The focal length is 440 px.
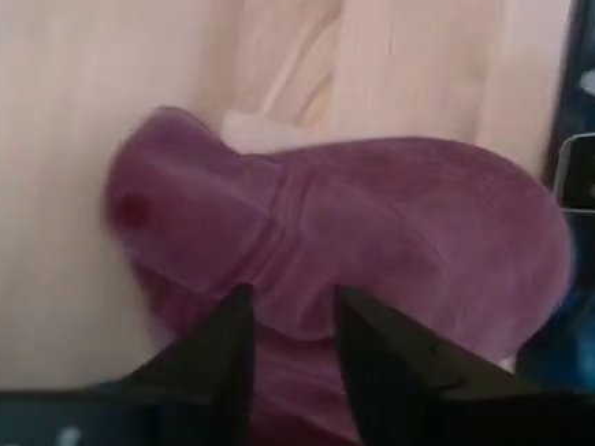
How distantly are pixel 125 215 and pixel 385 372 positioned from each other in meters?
0.12

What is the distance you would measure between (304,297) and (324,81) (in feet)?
0.33

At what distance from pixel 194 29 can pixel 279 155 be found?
0.199ft

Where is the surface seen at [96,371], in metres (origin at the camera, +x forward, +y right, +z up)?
(0.165, -0.079, -0.058)

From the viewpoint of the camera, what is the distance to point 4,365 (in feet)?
0.49

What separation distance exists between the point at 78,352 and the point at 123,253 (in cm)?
4.1

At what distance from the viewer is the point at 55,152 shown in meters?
0.15

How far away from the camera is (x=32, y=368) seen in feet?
0.51

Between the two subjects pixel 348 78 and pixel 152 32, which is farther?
pixel 348 78

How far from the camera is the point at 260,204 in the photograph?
0.17 meters

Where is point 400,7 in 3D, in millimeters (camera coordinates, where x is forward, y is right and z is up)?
(220, 49, 104)

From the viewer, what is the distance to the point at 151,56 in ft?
0.55

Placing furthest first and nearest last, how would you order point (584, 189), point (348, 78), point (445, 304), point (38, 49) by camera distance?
point (584, 189), point (348, 78), point (445, 304), point (38, 49)

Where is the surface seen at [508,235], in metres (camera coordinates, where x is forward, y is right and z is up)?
(0.196, 0.089, -0.006)

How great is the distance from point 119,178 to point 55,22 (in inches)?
2.35

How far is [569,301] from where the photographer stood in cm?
26.7

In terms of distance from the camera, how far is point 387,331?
7.8cm

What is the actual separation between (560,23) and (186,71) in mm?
227

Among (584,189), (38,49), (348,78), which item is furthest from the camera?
(584,189)

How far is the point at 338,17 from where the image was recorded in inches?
8.05

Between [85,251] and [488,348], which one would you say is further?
[488,348]

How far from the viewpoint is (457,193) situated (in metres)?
0.19

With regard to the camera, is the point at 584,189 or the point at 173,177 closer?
the point at 173,177
